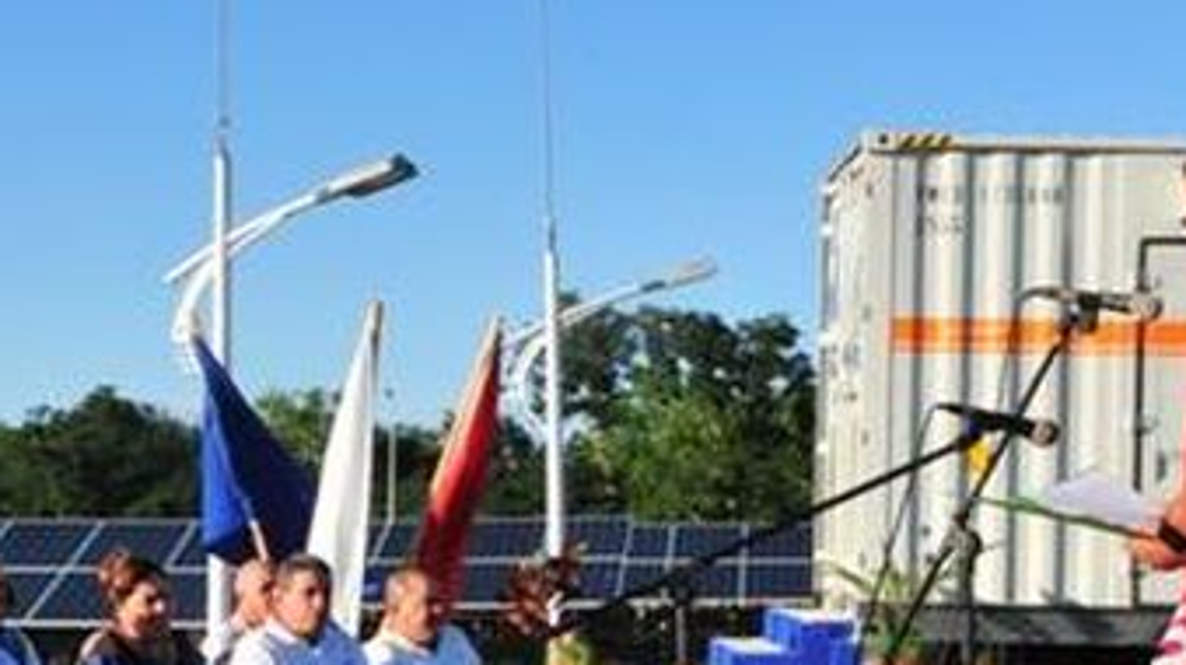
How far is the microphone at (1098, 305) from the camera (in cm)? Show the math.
Edges: (1019, 305), (1160, 311)
Actual size parallel to the image plane ≈ 27.9 cm
Size in the image = √((1160 - 1019)² + (311 - 305)²) = 141 px
Focal length ≈ 2510 px
Distance = focal length × actual size / size in the image = 2510 × 27.9 / 141 = 496.7 cm
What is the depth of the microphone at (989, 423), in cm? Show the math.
Edges: (932, 410), (1060, 433)
Actual size parallel to the image plane ≈ 24.6 cm
Size in the image = √((1060 - 932)² + (433 - 410)²) = 130 px
Distance = focal length × actual size / size in the image = 2510 × 24.6 / 130 = 475.0 cm
